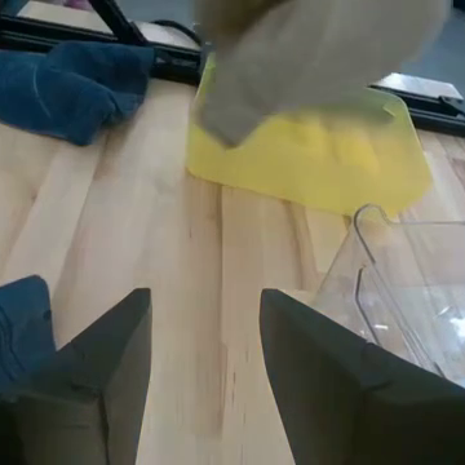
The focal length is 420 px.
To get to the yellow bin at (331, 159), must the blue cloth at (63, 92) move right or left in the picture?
right
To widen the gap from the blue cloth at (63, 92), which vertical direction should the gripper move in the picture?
down
